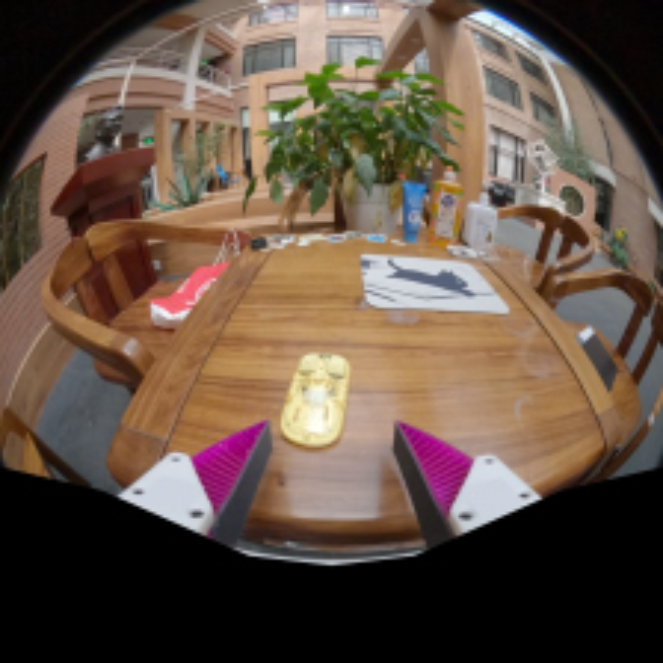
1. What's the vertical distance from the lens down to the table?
8 inches
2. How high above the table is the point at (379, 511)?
0 inches
